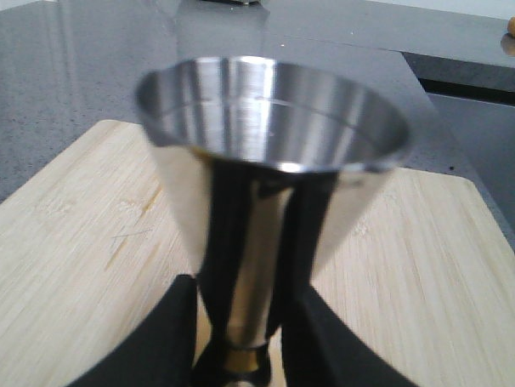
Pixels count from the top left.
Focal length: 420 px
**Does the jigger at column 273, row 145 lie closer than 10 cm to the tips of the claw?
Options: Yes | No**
Yes

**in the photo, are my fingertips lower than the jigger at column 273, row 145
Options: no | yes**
yes

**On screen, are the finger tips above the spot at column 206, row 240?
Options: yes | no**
no

